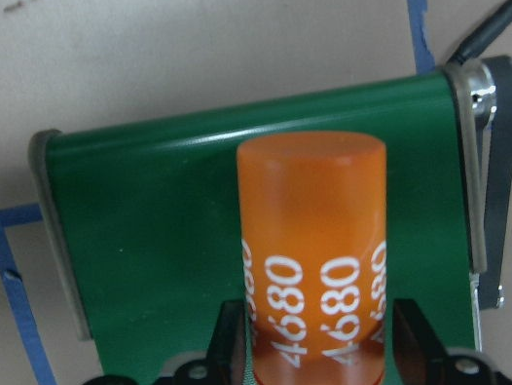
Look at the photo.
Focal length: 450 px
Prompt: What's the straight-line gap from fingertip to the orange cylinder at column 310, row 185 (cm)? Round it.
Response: 7

